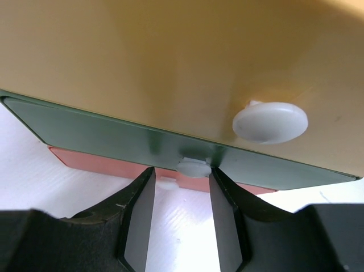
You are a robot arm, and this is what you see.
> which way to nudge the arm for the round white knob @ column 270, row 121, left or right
I'm going with right.
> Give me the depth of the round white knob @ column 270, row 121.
I'd estimate 6.6cm.
